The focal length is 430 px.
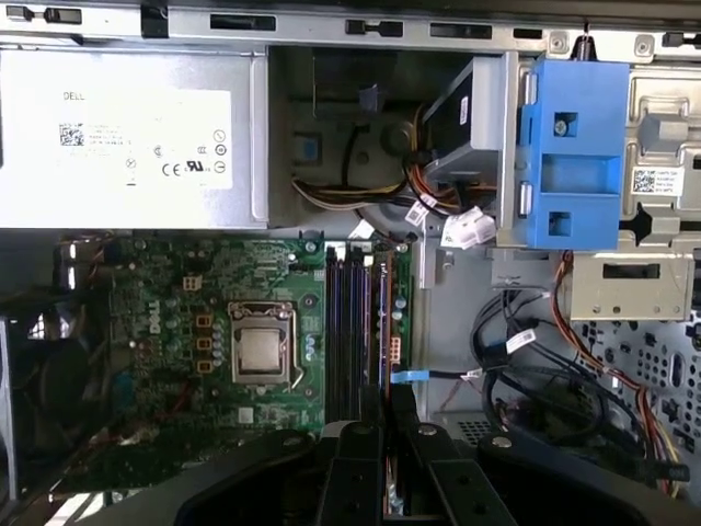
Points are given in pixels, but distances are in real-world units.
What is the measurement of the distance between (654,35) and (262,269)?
10.82 inches

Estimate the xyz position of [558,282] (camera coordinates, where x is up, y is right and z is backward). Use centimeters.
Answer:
(-1.0, 14.8, -30.9)

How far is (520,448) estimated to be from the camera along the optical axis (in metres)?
0.103

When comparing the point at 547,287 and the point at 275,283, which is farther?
the point at 275,283

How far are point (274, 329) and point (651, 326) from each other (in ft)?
0.879

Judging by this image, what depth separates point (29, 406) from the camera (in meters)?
0.214

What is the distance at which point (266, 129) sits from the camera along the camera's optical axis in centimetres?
19.3

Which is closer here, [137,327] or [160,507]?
[160,507]

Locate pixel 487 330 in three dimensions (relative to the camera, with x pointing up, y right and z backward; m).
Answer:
(-0.054, 0.118, -0.372)

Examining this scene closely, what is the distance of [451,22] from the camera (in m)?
0.183

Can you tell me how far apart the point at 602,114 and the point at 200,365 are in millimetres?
312

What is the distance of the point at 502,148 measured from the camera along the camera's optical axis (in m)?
0.194

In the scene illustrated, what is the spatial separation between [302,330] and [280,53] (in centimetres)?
21.2

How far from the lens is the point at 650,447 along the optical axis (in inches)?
10.86

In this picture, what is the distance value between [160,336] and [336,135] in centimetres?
21.3

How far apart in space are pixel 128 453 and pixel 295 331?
0.495ft

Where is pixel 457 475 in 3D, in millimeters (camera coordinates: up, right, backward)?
(-44, 23, -92)

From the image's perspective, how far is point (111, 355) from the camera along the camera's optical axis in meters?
0.295

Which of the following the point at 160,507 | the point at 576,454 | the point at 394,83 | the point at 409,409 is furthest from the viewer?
the point at 576,454

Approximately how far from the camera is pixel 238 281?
0.341 m

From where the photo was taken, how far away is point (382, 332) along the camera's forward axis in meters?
0.339

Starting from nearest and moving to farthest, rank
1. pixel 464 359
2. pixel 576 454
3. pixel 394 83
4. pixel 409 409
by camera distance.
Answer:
pixel 409 409
pixel 394 83
pixel 576 454
pixel 464 359
